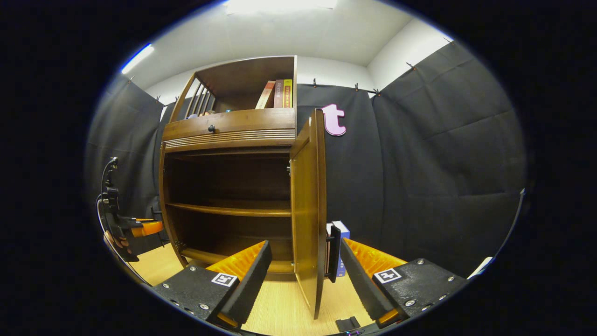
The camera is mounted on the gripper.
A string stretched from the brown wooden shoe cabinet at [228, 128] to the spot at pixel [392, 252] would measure 1.221m.
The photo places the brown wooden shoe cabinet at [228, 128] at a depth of 0.435m.
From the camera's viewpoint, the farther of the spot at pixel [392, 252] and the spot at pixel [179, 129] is the spot at pixel [392, 252].
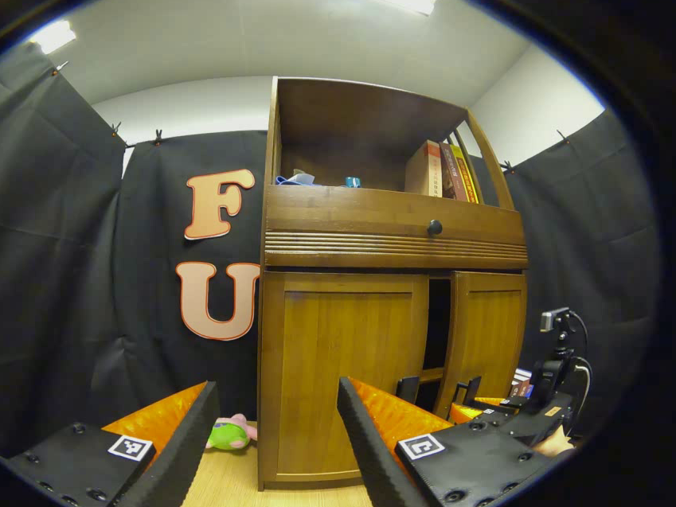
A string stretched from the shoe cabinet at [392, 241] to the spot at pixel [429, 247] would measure 0.071m.
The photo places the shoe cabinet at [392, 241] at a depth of 0.416m.
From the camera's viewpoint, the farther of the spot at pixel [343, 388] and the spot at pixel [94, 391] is the spot at pixel [94, 391].
